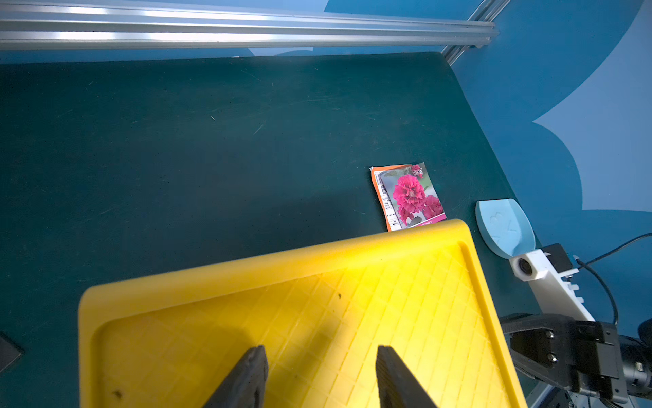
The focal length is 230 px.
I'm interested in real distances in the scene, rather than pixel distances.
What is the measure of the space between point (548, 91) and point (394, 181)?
37.1 centimetres

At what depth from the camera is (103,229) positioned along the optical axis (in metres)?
0.26

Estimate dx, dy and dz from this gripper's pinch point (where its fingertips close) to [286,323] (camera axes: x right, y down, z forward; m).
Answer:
(-0.017, -0.004, 0.010)

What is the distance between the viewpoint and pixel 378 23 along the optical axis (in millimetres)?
394

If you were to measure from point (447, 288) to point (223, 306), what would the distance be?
0.13 metres

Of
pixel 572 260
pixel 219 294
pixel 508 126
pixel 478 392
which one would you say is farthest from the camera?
pixel 508 126

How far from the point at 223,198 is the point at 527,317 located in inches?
15.37

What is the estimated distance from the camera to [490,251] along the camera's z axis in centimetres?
46.6

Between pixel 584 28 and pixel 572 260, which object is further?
pixel 584 28

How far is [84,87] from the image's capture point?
0.29 metres

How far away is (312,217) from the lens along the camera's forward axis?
351mm

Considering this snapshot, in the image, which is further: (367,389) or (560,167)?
(560,167)

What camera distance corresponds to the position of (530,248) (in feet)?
1.63

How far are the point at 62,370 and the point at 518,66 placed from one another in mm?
851

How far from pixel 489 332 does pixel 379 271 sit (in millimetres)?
84

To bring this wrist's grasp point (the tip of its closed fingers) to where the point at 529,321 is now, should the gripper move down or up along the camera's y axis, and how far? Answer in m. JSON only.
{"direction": "down", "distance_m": 0.055}

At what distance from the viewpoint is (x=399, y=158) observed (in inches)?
17.18

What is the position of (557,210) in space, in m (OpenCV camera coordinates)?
(0.511, -0.012, 0.493)

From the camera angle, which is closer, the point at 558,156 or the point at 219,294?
the point at 219,294

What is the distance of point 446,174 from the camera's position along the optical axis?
0.47 m

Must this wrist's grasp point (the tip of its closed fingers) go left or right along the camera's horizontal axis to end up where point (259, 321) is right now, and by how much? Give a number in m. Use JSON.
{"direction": "left", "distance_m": 0.028}

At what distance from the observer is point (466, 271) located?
0.15 meters

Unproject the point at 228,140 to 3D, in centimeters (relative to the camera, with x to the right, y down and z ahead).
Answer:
(-13.8, -10.4, 33.5)

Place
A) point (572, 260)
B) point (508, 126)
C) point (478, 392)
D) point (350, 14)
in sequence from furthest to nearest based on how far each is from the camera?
point (508, 126), point (350, 14), point (572, 260), point (478, 392)

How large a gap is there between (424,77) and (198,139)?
1.630 ft

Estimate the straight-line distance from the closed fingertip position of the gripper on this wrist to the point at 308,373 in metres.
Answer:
0.02

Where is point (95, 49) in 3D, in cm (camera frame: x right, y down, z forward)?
(-26.7, -18.4, 26.9)
